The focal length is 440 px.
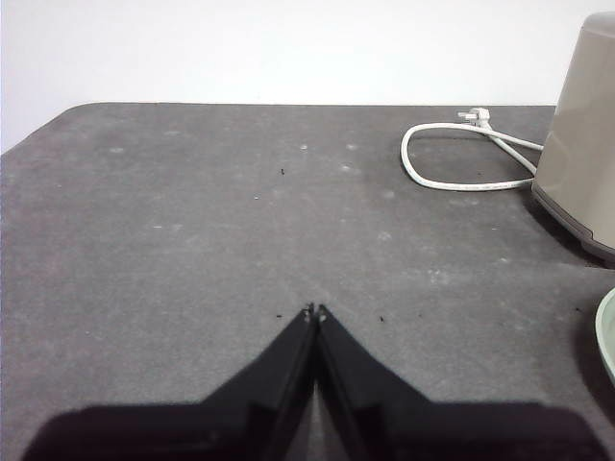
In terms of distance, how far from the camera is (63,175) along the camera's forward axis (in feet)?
1.620

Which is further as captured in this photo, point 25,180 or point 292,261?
point 25,180

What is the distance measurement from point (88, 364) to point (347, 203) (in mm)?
277

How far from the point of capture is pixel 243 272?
351 millimetres

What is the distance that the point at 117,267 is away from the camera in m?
0.352

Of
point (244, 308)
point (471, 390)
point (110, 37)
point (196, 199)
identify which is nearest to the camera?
point (471, 390)

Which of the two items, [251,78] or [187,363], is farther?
[251,78]

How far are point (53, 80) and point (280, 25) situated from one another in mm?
382

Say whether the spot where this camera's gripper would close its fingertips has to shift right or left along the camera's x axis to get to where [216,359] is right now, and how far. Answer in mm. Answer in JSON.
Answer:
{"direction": "left", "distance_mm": 61}

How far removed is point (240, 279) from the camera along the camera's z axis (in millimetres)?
344

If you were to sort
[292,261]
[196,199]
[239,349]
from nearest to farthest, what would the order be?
[239,349] → [292,261] → [196,199]

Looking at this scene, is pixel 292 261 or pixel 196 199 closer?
pixel 292 261

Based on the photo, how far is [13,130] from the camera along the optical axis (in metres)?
0.756

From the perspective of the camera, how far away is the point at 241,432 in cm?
5.3

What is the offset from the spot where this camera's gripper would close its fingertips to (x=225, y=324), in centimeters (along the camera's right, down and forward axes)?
(-6.1, 3.7, 16.8)

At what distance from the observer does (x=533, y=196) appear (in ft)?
1.433

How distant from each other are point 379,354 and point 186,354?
0.123 metres

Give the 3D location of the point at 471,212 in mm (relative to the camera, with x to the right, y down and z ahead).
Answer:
(158, -19, 441)

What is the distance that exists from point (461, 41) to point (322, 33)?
0.754 feet

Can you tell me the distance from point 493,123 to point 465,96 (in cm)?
11.3

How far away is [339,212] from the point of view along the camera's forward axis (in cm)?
43.6

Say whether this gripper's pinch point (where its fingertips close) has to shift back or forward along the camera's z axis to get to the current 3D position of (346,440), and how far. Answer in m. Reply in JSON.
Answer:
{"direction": "back", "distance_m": 0.053}

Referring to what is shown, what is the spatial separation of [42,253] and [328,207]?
25.7cm

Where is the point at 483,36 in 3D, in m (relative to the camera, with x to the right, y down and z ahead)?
(0.277, -0.320, 0.717)

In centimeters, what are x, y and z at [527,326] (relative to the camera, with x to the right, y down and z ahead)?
(14.8, 6.6, 30.6)

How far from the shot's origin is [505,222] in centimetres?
42.7

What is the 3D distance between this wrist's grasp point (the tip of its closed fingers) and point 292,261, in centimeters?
23.2
